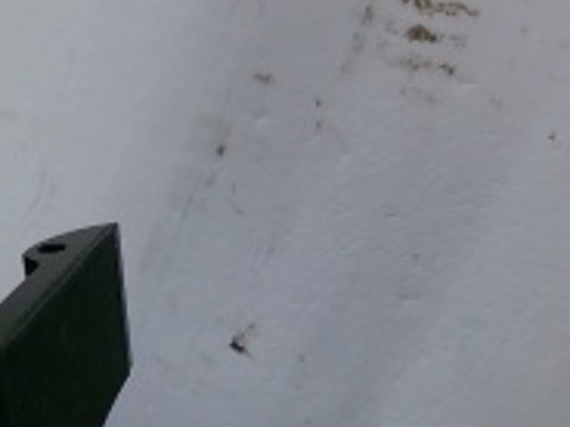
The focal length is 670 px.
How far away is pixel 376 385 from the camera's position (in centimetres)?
24.9

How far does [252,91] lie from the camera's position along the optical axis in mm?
261

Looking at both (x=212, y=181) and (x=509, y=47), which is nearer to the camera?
(x=509, y=47)

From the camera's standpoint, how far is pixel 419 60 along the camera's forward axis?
0.247 meters

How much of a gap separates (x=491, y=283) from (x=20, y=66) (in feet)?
0.678

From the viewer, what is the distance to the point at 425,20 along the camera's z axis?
0.810 feet

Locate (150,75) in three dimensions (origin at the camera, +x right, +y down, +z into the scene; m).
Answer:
(-0.053, -0.054, 0.271)

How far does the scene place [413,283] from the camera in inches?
9.71

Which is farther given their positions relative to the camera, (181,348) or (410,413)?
(181,348)

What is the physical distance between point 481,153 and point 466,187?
0.013 metres

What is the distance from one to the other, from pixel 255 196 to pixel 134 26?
0.084 m

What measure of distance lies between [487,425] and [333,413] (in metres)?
0.058

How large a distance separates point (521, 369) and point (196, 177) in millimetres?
142

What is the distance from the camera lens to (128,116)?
10.74 inches

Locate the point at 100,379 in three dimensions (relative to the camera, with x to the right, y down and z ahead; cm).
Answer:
(-2.6, 2.4, 9.6)

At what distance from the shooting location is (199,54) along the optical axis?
266 millimetres

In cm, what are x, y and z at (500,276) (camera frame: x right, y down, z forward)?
(7.8, 2.3, 24.0)

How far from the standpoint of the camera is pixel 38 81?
0.282 m

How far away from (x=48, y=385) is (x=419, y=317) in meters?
0.184

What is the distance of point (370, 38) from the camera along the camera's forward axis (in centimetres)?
25.1
